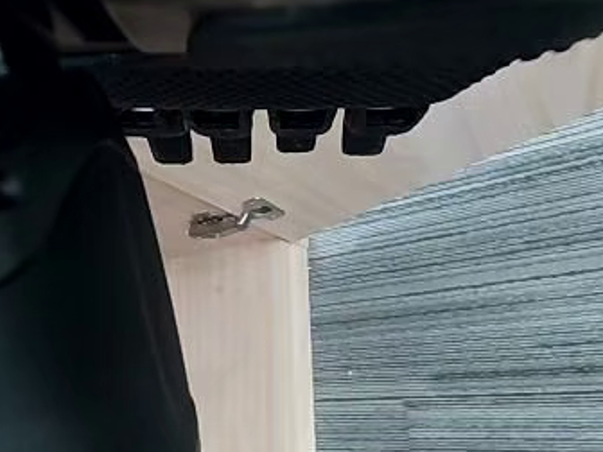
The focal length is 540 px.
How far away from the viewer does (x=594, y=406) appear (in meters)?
0.523

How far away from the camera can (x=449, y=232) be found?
0.636 m

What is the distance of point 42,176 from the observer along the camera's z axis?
4.8cm

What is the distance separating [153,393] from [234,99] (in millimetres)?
47

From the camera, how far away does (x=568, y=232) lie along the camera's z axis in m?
0.575

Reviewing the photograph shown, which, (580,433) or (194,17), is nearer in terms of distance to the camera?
(194,17)

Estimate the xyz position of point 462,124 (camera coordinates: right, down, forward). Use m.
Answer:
(0.151, -0.095, 0.531)

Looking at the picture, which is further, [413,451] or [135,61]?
[413,451]

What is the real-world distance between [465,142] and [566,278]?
0.567 feet

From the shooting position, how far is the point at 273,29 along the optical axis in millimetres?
61

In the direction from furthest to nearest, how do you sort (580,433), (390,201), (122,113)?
(390,201) → (580,433) → (122,113)

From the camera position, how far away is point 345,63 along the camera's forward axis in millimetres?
72

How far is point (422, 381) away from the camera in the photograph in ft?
1.995

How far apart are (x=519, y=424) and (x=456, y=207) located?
0.244 meters

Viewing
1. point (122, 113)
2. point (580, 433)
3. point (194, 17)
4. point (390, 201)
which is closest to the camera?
point (194, 17)

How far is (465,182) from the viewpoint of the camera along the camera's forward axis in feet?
2.098

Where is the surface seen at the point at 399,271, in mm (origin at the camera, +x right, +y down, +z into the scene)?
(116, 55, 654)

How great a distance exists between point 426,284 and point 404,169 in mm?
140

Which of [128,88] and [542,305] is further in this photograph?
[542,305]

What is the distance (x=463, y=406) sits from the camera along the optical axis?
22.84 inches

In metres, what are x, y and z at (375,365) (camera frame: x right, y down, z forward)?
(0.088, 0.166, 0.640)

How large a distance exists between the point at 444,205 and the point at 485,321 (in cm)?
14.3

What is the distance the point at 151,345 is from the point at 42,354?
0.015 m
